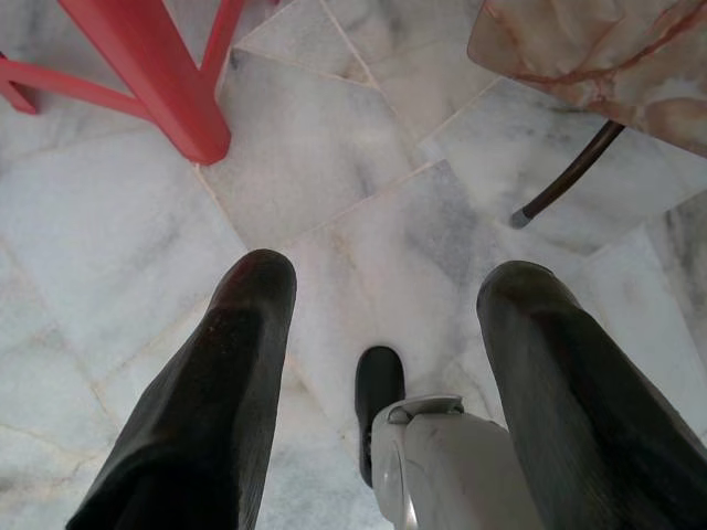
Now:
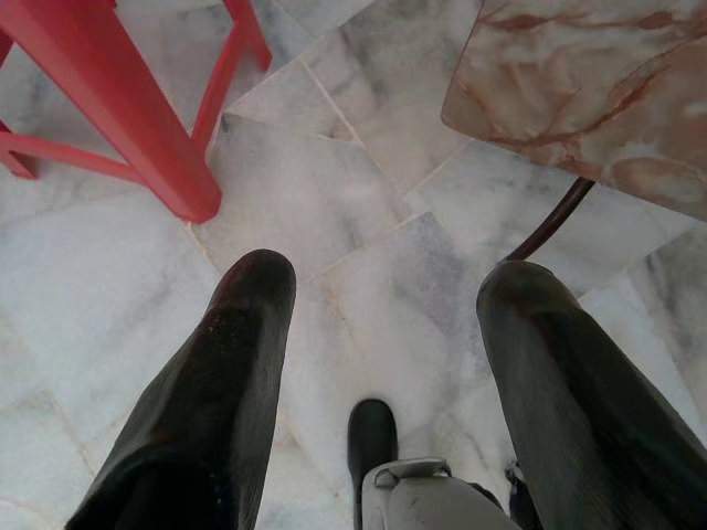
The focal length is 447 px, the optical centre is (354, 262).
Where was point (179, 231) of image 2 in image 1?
[187, 172]
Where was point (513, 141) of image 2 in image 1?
[542, 79]
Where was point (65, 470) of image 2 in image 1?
[78, 406]
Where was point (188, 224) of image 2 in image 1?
[196, 166]
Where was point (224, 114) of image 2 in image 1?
[234, 49]
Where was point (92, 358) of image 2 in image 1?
[101, 298]
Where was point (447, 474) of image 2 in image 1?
[461, 412]
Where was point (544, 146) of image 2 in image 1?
[575, 84]
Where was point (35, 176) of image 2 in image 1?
[37, 110]
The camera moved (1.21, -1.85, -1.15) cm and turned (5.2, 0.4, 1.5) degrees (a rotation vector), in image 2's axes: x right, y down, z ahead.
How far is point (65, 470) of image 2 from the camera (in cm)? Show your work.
Same point in image 1: (78, 406)
Lens distortion: small
Without the rotation = (78, 406) rotated by (-5.2, -0.4, -1.5) degrees = (68, 461)
Shift in y = 461 - 470 = -9 px, too small to triangulate
Estimated depth ≈ 61.7 cm
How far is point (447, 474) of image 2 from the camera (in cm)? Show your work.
Same point in image 1: (461, 412)
Lens distortion: small
Without the rotation = (461, 412) rotated by (-5.2, -0.4, -1.5) degrees = (466, 455)
Shift in x = 466 - 447 = 19 px
Pixels from centre = 466 - 354 = 112 px
Depth = (focal length * move right - pixels from centre * move ahead) / shift = (447 * 1.21 - 112 * (-1.15)) / 19 = (540.87 - (-128.8)) / 19 = 669.67 / 19 = 35.2 cm
